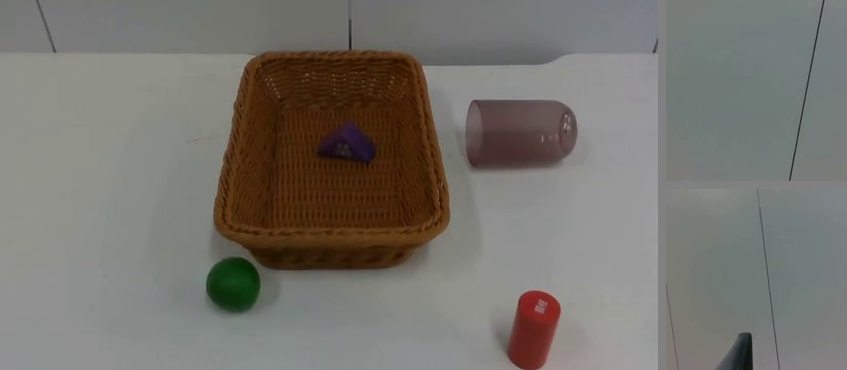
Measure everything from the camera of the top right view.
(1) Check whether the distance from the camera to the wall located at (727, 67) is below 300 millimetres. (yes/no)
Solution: No
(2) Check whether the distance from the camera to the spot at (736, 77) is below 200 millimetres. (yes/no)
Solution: No
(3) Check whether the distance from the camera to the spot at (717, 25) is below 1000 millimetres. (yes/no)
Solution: Yes
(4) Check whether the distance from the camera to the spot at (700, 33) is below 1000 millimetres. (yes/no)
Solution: Yes
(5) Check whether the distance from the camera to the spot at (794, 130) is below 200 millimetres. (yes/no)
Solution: No
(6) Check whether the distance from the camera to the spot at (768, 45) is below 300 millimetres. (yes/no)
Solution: No
